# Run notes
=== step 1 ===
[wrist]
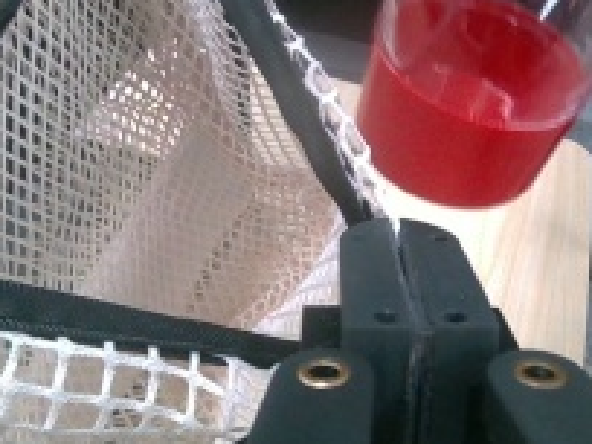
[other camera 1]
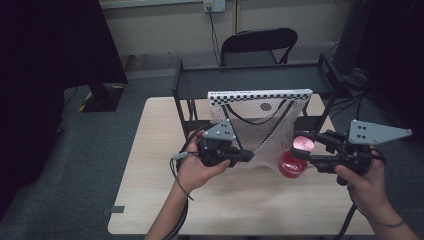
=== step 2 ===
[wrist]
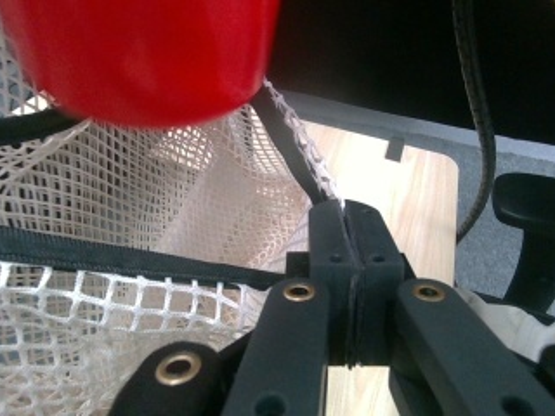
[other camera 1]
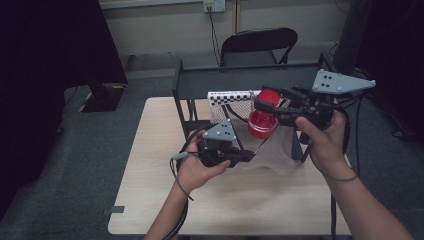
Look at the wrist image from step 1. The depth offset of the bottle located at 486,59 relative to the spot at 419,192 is -3 cm.
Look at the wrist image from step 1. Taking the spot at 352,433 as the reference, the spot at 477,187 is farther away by 13 cm.
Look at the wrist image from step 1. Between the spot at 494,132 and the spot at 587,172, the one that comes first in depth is the spot at 494,132.
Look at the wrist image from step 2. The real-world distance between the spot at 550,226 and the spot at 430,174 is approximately 15 cm.
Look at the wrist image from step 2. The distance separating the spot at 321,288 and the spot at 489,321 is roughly 43 cm.
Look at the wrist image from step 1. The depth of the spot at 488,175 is 18 cm.
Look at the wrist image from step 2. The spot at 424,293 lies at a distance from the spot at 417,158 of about 46 cm.
